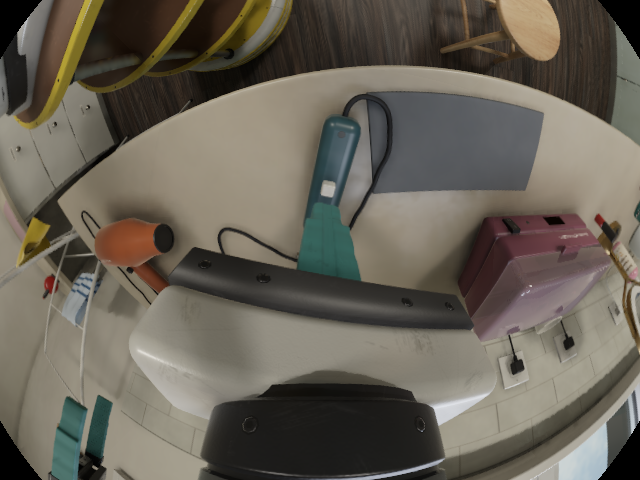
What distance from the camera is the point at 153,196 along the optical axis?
0.258 meters

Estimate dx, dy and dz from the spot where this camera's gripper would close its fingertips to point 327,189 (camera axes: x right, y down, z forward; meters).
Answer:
(0.003, -0.026, 0.009)

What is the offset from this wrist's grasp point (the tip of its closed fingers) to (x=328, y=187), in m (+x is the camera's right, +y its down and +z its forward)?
(0.004, -0.027, 0.008)

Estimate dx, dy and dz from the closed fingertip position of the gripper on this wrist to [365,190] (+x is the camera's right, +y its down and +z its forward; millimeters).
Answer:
(47, -36, 52)

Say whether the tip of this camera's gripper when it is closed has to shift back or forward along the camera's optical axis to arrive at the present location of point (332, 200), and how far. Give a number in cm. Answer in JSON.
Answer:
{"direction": "forward", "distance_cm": 2.8}

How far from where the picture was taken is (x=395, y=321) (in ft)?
0.208

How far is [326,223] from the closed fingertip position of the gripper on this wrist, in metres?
0.041

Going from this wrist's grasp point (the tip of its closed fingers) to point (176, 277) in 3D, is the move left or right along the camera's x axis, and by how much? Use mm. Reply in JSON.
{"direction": "left", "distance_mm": 47}

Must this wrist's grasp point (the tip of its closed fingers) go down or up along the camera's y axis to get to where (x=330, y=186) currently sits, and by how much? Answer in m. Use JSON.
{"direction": "up", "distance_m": 0.028}

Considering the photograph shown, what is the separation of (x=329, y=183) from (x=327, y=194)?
0.010m

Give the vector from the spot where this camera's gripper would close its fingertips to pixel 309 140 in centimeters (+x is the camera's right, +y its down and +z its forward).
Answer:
(-1.4, -7.9, 1.8)

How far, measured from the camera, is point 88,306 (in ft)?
1.215

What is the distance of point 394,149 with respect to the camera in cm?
19.7

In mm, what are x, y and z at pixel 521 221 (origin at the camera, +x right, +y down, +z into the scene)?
(279, -26, 216)

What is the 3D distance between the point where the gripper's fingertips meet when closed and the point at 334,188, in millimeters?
30

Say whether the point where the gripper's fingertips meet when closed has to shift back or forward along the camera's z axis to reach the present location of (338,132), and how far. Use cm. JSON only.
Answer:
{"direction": "back", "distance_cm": 1.9}

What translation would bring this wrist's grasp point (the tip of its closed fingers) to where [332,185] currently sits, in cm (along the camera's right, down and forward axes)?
(0.8, -2.9, 0.9)

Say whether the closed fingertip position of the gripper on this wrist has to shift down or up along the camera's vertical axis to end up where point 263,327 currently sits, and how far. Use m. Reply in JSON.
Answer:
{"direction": "down", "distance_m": 0.041}
